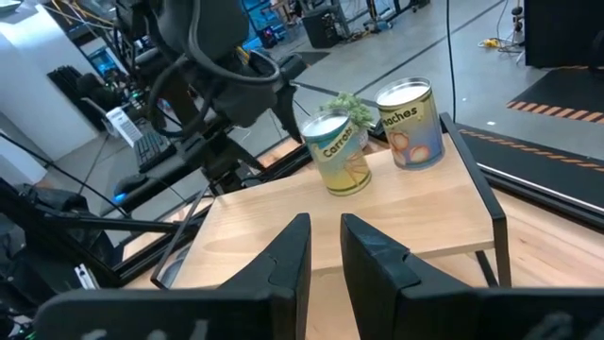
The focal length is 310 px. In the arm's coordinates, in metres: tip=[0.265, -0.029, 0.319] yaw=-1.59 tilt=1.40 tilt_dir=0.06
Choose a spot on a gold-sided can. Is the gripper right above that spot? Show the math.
Gold-sided can: pixel (330, 133)
Going straight down, the gripper lands: below the image
Gap right in the image ≈ -0.010 m
Gap up in the image ≈ 0.255 m
Image right, in the arm's axes = (cos(yaw), sin(yaw)) = (cos(-1.59), sin(-1.59)) = (-0.019, -1.000)
Image up, in the arm's axes = (-sin(yaw), cos(yaw)) = (1.000, -0.019)
Move = gap right · image right + gap up · image up = -0.010 · (-0.019, -1.000) + 0.255 · (1.000, -0.019) = (0.255, 0.005) m
Goal = tip + move = (0.265, -0.029) + (0.255, 0.005) = (0.520, -0.024) m
Length of the move = √(0.255² + 0.005²) = 0.255 m
Lined up (within 0.02 m)? 0.255 ≥ 0.02, so no
